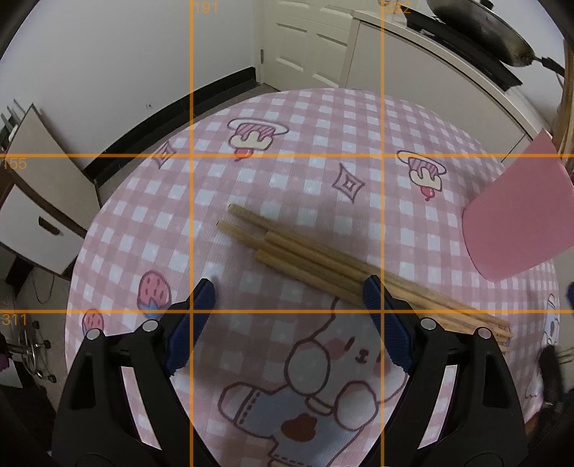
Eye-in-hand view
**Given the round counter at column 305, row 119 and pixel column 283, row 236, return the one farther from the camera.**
the round counter at column 305, row 119

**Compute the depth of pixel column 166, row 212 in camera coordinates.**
13.9 cm

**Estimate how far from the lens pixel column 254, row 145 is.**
16.8 cm

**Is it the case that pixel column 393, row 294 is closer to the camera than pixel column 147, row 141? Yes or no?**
yes

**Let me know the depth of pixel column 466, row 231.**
13.8 cm

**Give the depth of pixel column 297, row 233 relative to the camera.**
13.7 cm

